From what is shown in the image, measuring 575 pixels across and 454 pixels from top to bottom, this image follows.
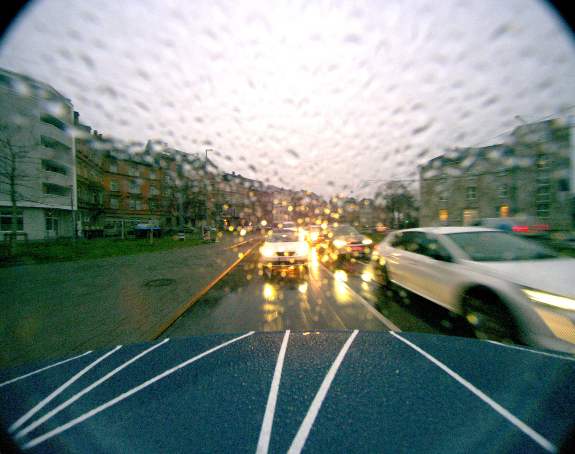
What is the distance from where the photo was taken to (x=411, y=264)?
150 inches

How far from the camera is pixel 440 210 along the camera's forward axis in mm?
36807

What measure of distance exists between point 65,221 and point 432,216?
191 feet

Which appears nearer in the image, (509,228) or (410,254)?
(410,254)

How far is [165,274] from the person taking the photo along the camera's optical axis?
6797 millimetres

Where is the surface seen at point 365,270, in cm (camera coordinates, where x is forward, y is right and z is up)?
(742, 282, -153)

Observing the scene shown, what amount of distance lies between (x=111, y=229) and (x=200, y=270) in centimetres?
3575

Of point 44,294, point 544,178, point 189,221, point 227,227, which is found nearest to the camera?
point 44,294

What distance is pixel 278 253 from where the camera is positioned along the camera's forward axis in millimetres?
7124

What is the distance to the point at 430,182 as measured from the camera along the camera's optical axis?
123ft

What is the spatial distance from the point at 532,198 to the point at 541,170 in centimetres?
409

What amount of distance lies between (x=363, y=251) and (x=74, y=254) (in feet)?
51.6

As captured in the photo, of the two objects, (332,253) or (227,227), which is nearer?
(332,253)

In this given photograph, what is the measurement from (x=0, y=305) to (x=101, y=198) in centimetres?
4172

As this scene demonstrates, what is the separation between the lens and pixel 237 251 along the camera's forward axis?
13.9 metres

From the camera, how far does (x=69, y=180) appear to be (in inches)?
1059

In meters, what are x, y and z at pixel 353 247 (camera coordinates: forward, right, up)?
(9.07, 2.92, -0.80)

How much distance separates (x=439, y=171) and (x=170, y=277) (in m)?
45.1

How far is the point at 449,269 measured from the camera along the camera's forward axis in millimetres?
3004

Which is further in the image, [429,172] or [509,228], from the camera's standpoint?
[429,172]

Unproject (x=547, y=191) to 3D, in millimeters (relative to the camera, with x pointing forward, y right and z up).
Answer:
(28606, 36669, 5325)

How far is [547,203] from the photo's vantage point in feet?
93.7

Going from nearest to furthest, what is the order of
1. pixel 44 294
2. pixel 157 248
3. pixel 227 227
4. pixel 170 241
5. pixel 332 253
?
pixel 44 294, pixel 332 253, pixel 157 248, pixel 170 241, pixel 227 227
